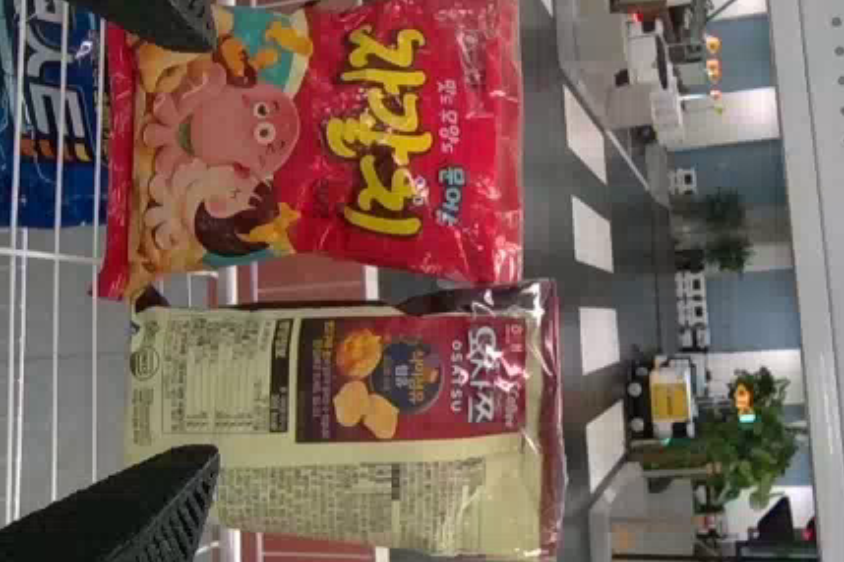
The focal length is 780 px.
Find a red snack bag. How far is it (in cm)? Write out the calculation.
Location: (353, 132)
Opposite edges: (113, 152), (520, 136)
Span in the image = √((520 - 113)² + (152 - 136)²) = 407 px
True span ≈ 21.6 cm
Distance = focal length × true span / span in the image = 780 × 21.6 / 407 = 41.4 cm
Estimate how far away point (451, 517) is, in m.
0.395
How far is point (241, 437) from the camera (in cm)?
37.1
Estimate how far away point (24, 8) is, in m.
0.419
